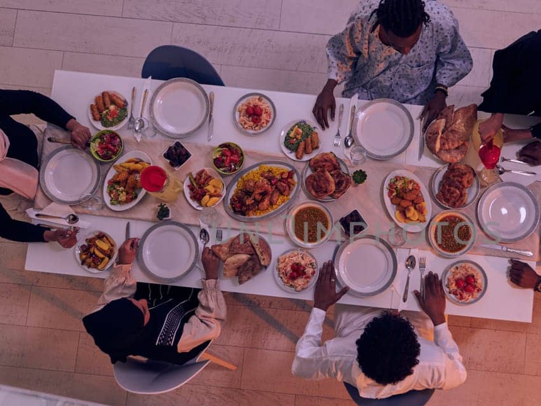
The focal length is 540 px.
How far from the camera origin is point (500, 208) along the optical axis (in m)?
2.51

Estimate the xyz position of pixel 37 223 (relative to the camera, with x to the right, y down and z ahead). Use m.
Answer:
(-1.20, 0.11, 3.03)

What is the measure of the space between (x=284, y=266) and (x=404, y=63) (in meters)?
1.22

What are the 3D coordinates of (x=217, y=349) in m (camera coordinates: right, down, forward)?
(-0.33, 0.95, 3.53)

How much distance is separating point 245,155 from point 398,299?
1045 mm

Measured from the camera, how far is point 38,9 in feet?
13.5

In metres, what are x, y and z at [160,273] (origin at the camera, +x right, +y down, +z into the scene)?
(-0.52, 0.34, 2.68)

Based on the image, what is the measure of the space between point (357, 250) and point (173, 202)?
924mm

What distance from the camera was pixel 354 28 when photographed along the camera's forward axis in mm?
2690

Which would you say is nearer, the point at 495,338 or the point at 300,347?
the point at 300,347

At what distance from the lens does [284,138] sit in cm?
271

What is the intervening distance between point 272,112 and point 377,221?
2.49ft

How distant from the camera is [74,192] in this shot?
2.83 m

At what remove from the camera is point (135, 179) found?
272cm

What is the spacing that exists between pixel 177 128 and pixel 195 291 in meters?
0.84

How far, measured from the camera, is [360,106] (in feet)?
8.93

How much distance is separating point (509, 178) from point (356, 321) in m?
1.04

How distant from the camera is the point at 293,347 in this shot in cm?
348

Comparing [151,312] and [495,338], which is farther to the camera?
[495,338]

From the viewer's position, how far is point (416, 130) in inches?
104

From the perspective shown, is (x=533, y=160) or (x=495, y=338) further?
(x=495, y=338)
